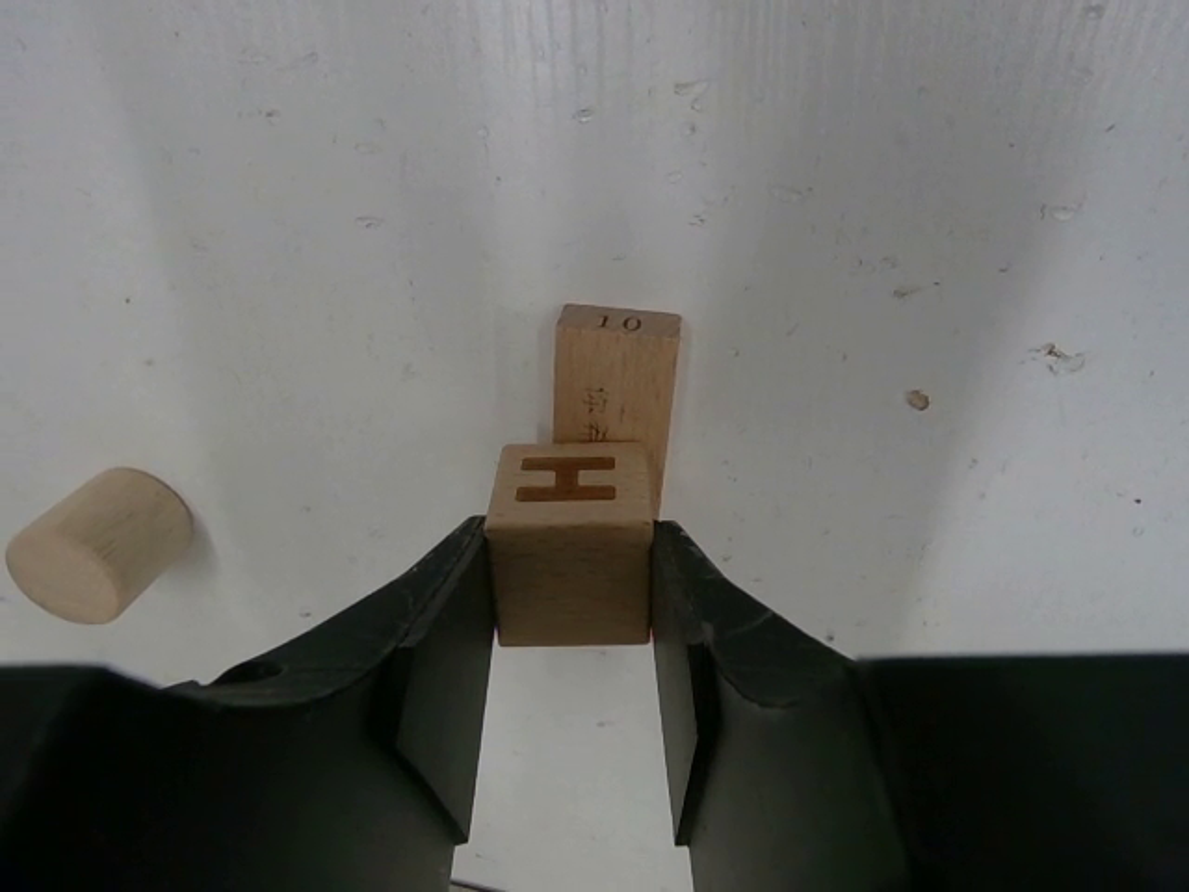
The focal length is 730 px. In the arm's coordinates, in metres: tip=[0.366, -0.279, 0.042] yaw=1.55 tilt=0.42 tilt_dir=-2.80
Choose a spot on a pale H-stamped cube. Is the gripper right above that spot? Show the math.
Pale H-stamped cube: at (574, 498)
Going straight down, the gripper lands at: (571, 535)
Offset right in the image ≈ 0.003 m
Offset up in the image ≈ 0.012 m
Image right, in the arm's axes = (cos(yaw), sin(yaw)) = (cos(1.55), sin(1.55)) = (0.021, 1.000)
Image up, in the arm's axes = (-sin(yaw), cos(yaw)) = (-1.000, 0.021)
Move = offset right × image right + offset up × image up = 0.003 × (0.021, 1.000) + 0.012 × (-1.000, 0.021) = (-0.012, 0.003) m
New position = tip + move = (0.366, -0.279) + (-0.012, 0.003) = (0.354, -0.276) m
Distance to move = √((-0.012)² + 0.003²) = 0.012 m
Lined up (within 0.02 m)? 0.012 < 0.02, so yes
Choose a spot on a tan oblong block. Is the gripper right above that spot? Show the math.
Tan oblong block: at (619, 378)
Going straight down, the gripper lands at: (571, 535)
Offset right in the image ≈ 0.008 m
Offset up in the image ≈ 0.030 m
Image right, in the arm's axes = (cos(yaw), sin(yaw)) = (cos(1.55), sin(1.55)) = (0.021, 1.000)
Image up, in the arm's axes = (-sin(yaw), cos(yaw)) = (-1.000, 0.021)
Move = offset right × image right + offset up × image up = 0.008 × (0.021, 1.000) + 0.030 × (-1.000, 0.021) = (-0.030, 0.009) m
New position = tip + move = (0.366, -0.279) + (-0.030, 0.009) = (0.336, -0.270) m
Distance to move = √((-0.030)² + 0.009²) = 0.031 m
Lined up (within 0.02 m)? 0.031 ≥ 0.02, so no
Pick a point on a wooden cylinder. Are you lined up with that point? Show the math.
Wooden cylinder: at (99, 543)
Going straight down, the gripper lands at: (571, 535)
Offset right in the image ≈ -0.115 m
Offset up in the image ≈ -0.014 m
Image right, in the arm's axes = (cos(yaw), sin(yaw)) = (cos(1.55), sin(1.55)) = (0.021, 1.000)
Image up, in the arm's axes = (-sin(yaw), cos(yaw)) = (-1.000, 0.021)
Move = offset right × image right + offset up × image up = -0.115 × (0.021, 1.000) + (-0.014) × (-1.000, 0.021) = (0.012, -0.115) m
New position = tip + move = (0.366, -0.279) + (0.012, -0.115) = (0.378, -0.394) m
Distance to move = √(0.012² + (-0.115)²) = 0.116 m
Lined up (within 0.02 m)? 0.116 ≥ 0.02, so no
